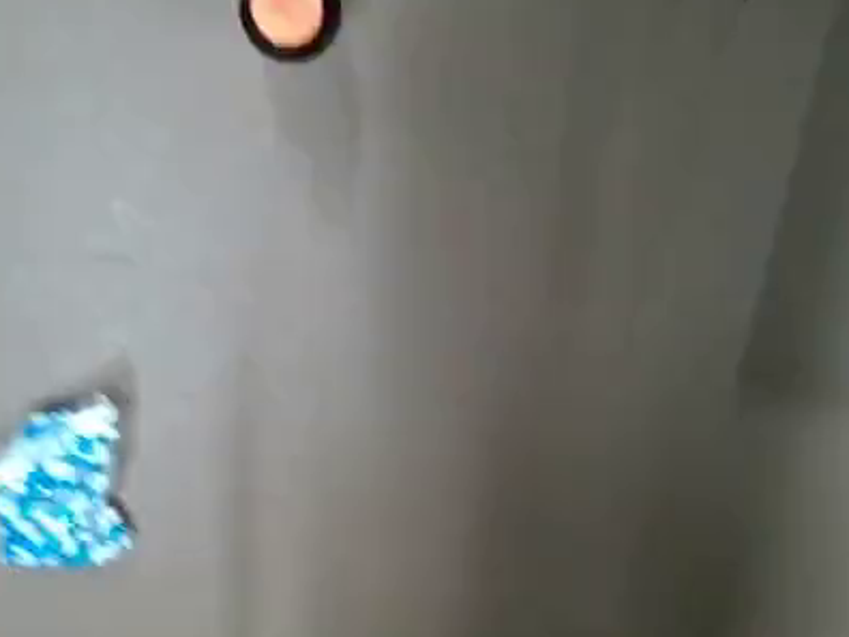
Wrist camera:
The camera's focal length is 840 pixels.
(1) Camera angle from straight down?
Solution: 19°.
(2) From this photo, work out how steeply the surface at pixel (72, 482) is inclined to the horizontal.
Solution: 9°.
